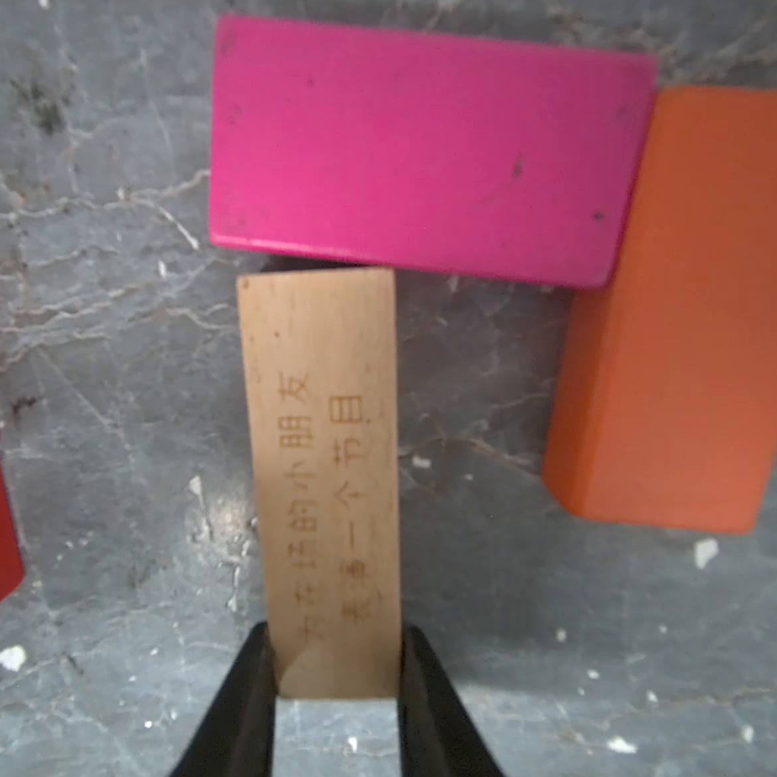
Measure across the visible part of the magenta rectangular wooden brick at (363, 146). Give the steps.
Physical span: about 6.2 cm
Opposite edges: (212, 131), (634, 173)
Span in pixels = sqrt((634 - 212)^2 + (173 - 131)^2) = 424 px
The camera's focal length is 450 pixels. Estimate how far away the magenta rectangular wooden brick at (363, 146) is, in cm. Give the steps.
Depth = focal length * physical span / span in pixels = 450 * 6.2 / 424 = 6.6 cm
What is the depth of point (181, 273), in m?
0.086
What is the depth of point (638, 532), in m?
0.092
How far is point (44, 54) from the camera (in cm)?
7.8
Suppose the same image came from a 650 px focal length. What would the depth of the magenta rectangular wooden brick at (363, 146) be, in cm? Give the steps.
Depth = focal length * physical span / span in pixels = 650 * 6.2 / 424 = 9.5 cm
